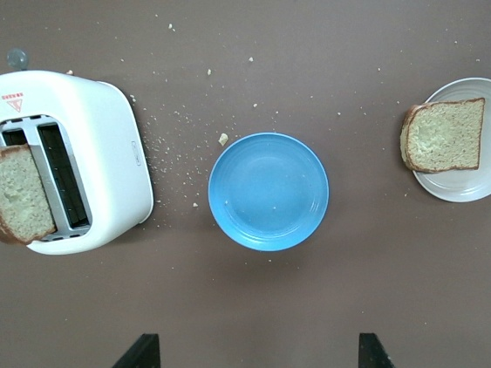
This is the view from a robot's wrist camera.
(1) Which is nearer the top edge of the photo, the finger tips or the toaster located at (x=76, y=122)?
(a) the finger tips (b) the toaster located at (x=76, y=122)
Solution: b
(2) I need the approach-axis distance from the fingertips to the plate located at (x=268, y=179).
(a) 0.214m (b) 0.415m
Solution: b
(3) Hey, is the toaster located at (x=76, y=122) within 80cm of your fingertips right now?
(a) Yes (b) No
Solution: a
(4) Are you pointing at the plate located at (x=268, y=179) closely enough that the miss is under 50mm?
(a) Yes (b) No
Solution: b
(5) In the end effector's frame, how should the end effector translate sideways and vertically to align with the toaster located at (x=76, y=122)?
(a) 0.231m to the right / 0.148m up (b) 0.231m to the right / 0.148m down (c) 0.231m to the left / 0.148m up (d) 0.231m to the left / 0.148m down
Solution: c
